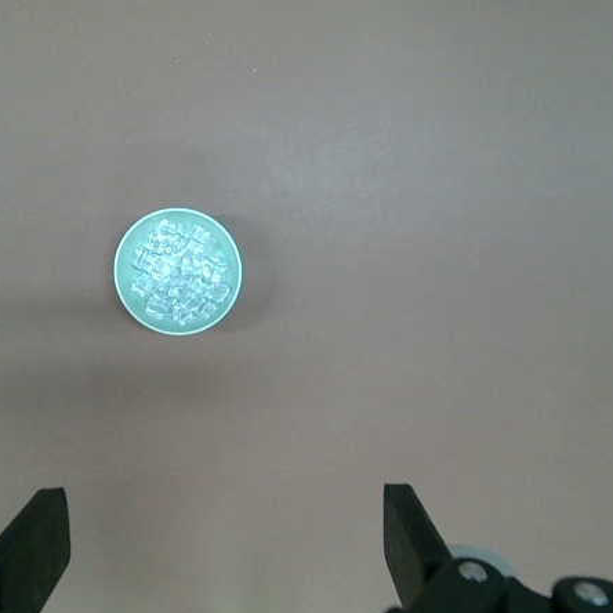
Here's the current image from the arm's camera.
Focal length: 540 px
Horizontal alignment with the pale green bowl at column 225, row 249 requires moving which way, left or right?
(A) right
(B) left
(B)
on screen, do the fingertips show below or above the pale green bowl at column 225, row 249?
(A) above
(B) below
(B)
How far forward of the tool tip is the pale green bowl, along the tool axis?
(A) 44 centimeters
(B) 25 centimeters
(A)
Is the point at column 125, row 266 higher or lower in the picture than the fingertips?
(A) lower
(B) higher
(B)
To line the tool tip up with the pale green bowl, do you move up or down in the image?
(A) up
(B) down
(A)
